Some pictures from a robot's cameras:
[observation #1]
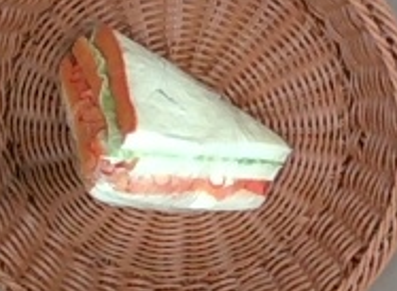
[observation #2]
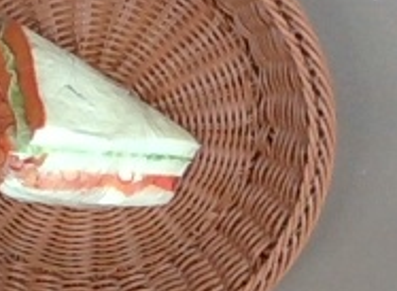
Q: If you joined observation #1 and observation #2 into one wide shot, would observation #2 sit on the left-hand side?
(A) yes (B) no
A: (B) no
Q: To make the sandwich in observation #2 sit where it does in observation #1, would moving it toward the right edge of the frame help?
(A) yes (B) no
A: (A) yes
